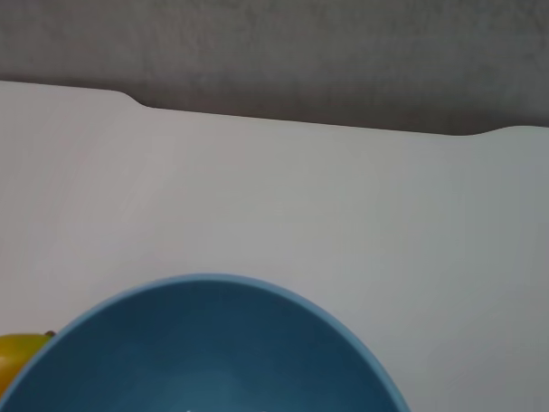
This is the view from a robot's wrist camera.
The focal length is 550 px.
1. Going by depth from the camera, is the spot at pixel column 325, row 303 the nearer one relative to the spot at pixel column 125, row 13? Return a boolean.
True
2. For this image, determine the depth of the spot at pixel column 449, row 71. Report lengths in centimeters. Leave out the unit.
50.2
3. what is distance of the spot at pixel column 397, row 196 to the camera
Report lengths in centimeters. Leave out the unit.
44.3
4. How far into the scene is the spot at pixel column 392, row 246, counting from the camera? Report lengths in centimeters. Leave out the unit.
40.3
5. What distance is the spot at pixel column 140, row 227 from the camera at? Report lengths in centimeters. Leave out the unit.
44.3
